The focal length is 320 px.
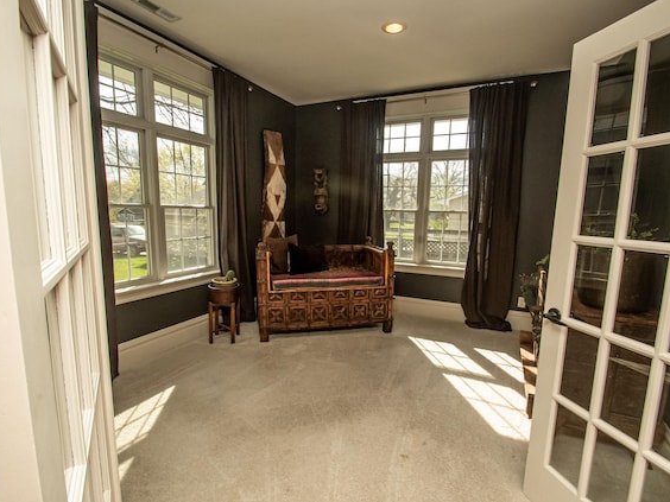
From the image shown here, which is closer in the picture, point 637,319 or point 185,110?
point 637,319

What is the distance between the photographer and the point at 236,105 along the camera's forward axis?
346 cm

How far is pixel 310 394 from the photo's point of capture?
2.33 m

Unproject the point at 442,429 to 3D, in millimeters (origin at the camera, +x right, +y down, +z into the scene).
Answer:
(663, 1092, 1950)

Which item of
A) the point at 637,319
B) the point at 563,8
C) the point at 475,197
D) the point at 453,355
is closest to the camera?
the point at 637,319

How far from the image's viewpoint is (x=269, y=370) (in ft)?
8.75

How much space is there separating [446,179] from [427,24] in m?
1.80

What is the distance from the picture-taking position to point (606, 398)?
3.77 feet

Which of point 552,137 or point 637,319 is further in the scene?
point 552,137

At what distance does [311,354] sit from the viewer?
9.81 feet

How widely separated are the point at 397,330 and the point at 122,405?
251 cm

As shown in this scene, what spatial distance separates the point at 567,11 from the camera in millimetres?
2223

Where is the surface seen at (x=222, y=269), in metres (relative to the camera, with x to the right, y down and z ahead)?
(-1.19, 0.20, 3.51)

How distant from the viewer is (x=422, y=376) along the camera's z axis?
2.57 metres

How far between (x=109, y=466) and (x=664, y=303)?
1.94 metres

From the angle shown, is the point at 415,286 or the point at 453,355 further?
the point at 415,286

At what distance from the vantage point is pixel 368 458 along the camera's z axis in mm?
1717

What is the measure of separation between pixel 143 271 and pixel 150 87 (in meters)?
1.58

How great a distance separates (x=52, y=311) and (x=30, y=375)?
0.30 m

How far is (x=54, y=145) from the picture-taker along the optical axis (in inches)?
29.4

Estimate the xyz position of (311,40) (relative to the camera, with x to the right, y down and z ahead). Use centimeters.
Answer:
(-19, -181, 278)

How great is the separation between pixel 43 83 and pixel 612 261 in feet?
5.63

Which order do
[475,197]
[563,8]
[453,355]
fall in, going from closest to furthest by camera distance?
[563,8]
[453,355]
[475,197]
